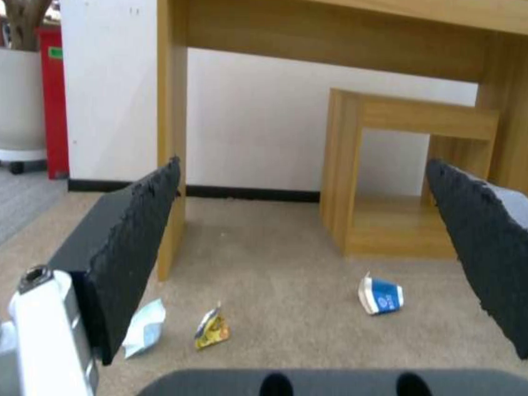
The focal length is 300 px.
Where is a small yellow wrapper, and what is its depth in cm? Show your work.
Position in the image: (214, 331)
Edge pixels: (196, 331), (224, 320)
Size in pixels = √((224 − 196)² + (331 − 320)²) = 30 px
True size ≈ 7.8 cm
Distance = focal length × true size / size in pixels = 300 × 7.8 / 30 = 78.0 cm
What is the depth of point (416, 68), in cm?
128.9
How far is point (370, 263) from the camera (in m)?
1.144
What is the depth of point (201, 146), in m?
1.500
